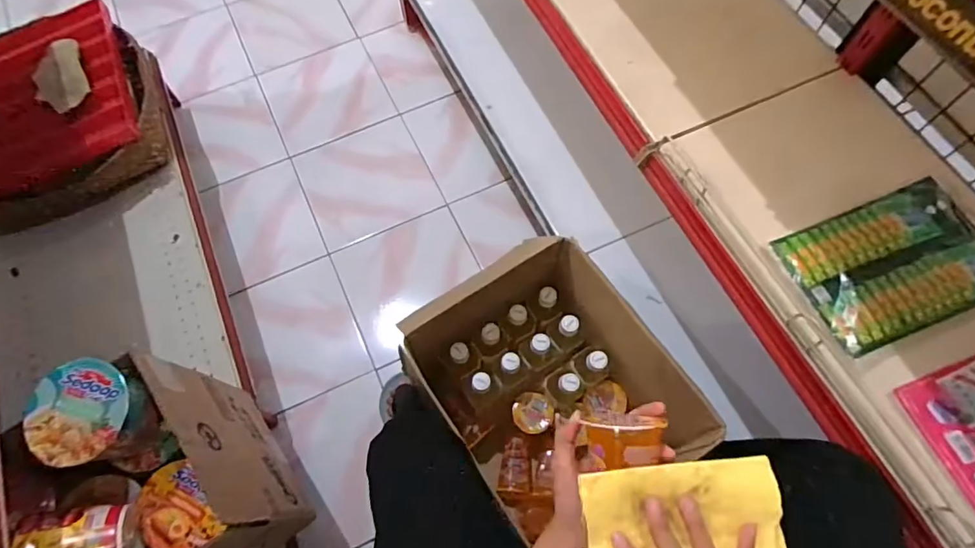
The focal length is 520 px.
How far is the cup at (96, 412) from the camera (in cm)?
58.9
